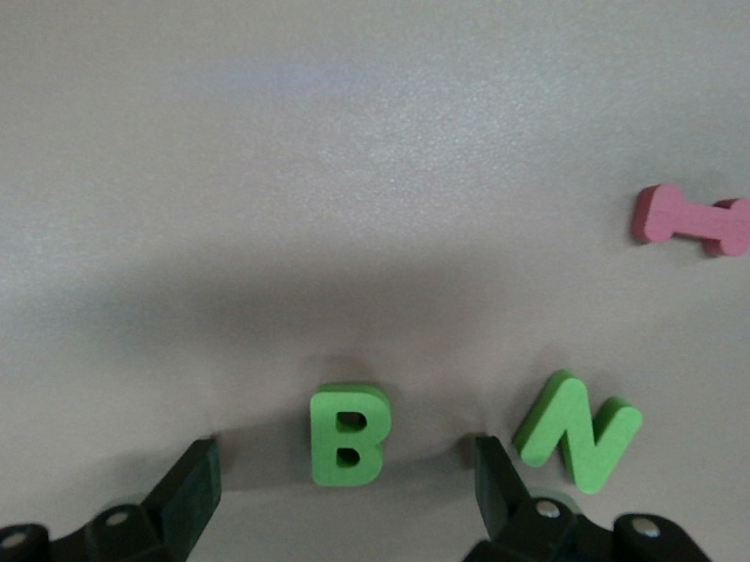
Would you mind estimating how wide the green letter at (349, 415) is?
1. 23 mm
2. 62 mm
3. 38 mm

1

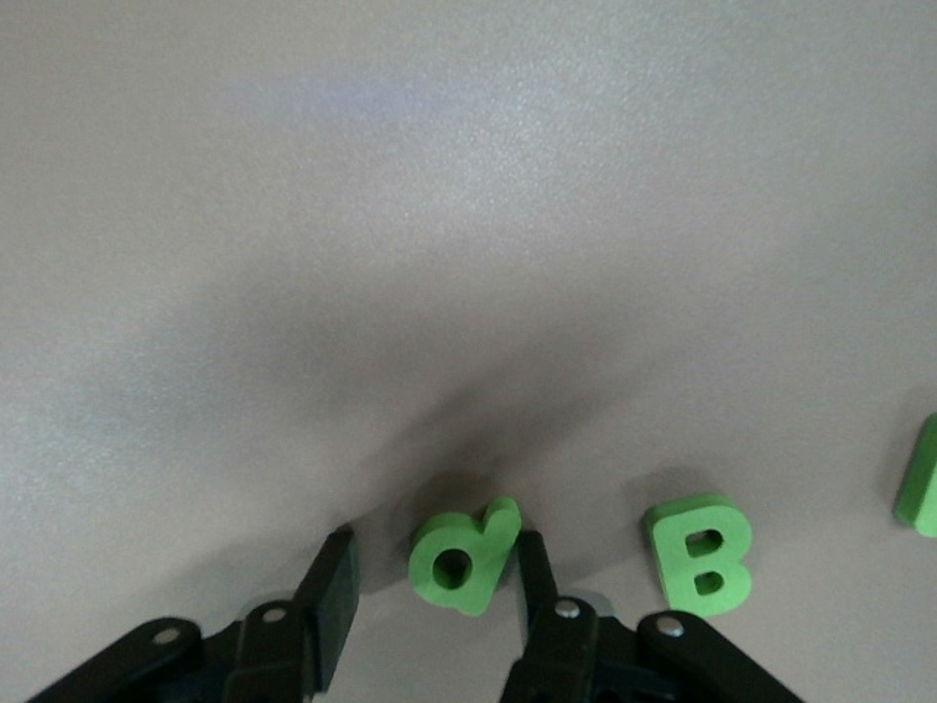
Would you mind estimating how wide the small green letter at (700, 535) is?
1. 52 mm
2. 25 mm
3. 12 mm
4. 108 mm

2

